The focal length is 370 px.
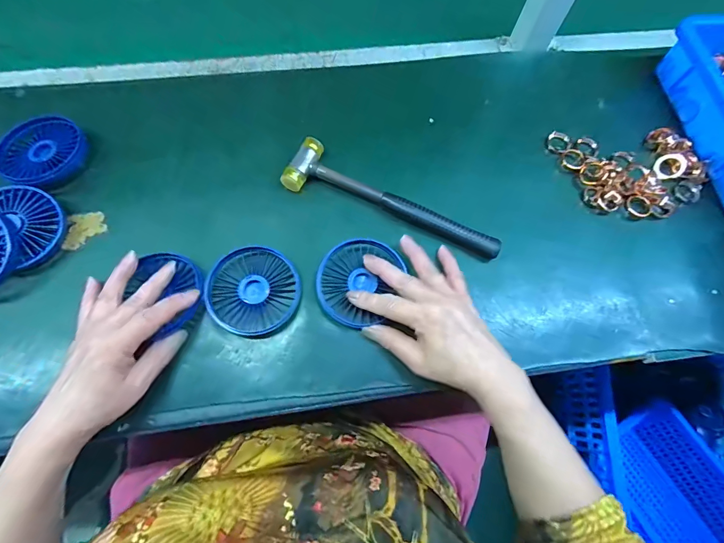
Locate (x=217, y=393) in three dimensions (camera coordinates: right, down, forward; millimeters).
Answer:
(-133, 112, 340)

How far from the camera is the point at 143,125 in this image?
1.448 feet

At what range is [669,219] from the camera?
0.404 m

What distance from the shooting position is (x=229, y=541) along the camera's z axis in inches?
8.50

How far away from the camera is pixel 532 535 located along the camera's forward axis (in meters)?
0.305

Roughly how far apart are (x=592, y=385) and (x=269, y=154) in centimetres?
72.7

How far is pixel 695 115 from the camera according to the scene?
1.421ft

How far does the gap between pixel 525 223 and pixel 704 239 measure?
0.589ft

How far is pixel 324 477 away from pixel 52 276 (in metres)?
0.328

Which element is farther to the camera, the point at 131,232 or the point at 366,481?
the point at 131,232

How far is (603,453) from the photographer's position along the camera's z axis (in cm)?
68.9

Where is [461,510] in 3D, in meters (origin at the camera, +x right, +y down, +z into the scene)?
(0.127, 0.306, 0.471)

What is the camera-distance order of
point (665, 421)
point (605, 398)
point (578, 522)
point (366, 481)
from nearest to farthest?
point (366, 481)
point (578, 522)
point (605, 398)
point (665, 421)

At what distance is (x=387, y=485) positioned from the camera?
0.825 feet

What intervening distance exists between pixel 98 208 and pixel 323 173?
246 mm

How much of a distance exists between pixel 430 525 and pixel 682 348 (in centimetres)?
31.2

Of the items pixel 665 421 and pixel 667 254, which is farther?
pixel 665 421

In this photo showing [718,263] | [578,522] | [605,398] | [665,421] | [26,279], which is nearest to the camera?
[578,522]

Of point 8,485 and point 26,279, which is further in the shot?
point 26,279

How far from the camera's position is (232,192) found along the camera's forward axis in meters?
0.413

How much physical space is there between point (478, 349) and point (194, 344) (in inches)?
10.33

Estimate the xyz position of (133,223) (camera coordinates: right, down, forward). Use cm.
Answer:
(-24.4, -5.1, 39.3)

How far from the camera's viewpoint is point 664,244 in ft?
1.312
